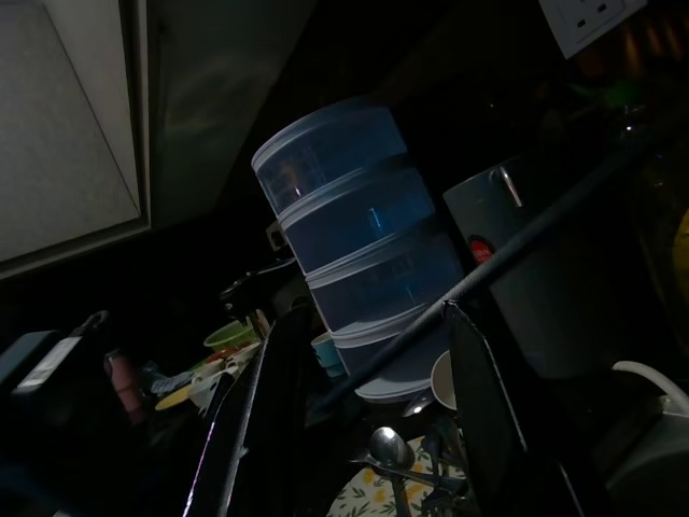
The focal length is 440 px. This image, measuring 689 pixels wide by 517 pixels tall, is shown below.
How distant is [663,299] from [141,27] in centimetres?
66.4

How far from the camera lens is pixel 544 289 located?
436 millimetres

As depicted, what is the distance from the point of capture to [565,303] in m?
0.431

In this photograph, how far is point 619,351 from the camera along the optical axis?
43.0 cm

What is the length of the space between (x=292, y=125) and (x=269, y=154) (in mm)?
55

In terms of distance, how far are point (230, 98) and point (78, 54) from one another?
1.378 ft

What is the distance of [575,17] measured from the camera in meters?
0.415

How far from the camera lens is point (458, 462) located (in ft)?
1.239

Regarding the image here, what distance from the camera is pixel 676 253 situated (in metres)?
0.377

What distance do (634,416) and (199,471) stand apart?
1.440ft

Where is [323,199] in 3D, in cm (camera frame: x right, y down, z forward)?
(-2.8, -6.7, 59.7)

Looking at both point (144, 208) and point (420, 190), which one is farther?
point (144, 208)

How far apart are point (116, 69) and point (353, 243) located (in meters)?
0.523

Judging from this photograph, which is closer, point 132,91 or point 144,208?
point 132,91

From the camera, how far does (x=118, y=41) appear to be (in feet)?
2.049

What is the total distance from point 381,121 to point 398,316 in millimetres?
273

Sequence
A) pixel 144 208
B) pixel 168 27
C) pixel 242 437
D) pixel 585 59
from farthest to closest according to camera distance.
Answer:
pixel 144 208 > pixel 168 27 > pixel 585 59 > pixel 242 437

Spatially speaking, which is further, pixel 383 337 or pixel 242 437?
pixel 383 337

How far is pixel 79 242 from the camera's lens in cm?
134.2

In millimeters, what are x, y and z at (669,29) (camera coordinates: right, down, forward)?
(275, -184, 367)

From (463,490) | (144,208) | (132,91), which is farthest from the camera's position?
(144,208)

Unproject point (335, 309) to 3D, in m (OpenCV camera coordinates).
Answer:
(-0.012, 0.090, 0.635)

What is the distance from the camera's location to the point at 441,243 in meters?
0.622
